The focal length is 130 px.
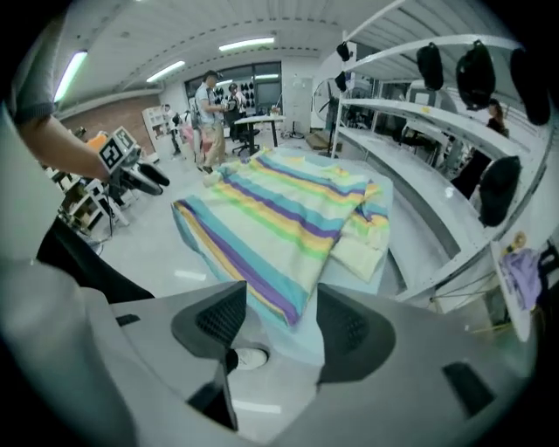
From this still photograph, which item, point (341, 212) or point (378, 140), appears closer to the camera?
point (341, 212)

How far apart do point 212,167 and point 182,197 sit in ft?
7.462

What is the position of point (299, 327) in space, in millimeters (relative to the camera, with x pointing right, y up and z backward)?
(23, -143, -149)

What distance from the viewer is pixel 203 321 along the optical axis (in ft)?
0.161

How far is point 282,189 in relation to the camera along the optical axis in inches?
15.04

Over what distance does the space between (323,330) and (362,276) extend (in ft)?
0.507

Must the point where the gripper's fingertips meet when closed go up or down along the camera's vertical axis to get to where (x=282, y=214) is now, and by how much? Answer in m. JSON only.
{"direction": "up", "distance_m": 0.069}

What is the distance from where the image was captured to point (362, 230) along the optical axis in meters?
0.261

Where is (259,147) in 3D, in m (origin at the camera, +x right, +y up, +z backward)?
(-0.538, 1.805, -2.940)

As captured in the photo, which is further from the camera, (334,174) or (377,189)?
(334,174)

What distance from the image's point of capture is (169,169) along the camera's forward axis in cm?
250.9

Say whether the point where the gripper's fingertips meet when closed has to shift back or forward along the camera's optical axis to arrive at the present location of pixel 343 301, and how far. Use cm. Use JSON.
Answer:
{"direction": "back", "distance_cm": 4.6}

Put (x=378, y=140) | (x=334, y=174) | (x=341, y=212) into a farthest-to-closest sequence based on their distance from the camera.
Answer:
(x=378, y=140) > (x=334, y=174) > (x=341, y=212)

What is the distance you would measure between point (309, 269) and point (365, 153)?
2350 mm

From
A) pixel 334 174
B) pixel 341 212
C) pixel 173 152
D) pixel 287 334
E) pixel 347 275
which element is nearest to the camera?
pixel 287 334

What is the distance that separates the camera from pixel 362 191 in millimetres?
315

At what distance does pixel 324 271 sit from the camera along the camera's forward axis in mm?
204

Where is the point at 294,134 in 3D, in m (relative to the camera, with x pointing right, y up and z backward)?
(0.398, 2.727, -3.675)

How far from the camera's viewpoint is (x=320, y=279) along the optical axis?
0.194m

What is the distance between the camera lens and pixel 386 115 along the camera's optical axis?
327.9 centimetres

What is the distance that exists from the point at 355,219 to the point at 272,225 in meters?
0.190

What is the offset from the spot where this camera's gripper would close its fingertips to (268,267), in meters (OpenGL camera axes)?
(-0.015, -0.024, -0.105)

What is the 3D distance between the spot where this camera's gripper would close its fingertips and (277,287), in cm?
9.2

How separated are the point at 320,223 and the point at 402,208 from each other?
1.328m

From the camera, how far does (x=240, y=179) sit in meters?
0.426

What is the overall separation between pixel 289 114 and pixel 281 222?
4589 mm

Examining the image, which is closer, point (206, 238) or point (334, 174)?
point (206, 238)
